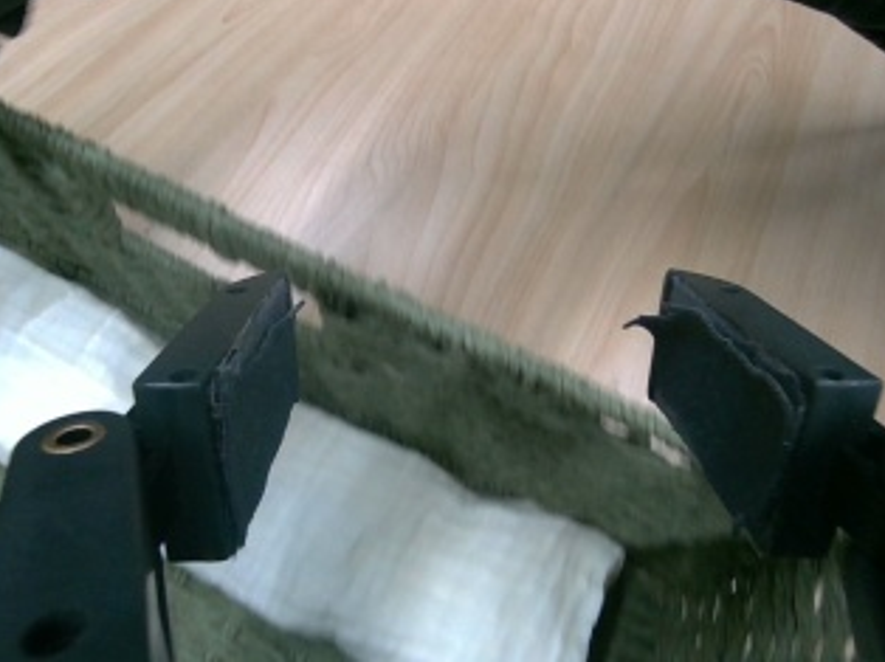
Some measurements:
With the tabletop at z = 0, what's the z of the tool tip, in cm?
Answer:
15.0
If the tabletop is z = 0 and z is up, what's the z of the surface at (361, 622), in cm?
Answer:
1.8
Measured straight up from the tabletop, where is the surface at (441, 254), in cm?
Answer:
0.0
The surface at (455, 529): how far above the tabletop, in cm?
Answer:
2.4
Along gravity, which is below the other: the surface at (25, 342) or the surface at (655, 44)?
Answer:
surface at (655, 44)
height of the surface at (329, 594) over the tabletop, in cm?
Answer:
1.6
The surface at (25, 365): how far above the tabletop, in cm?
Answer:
2.1
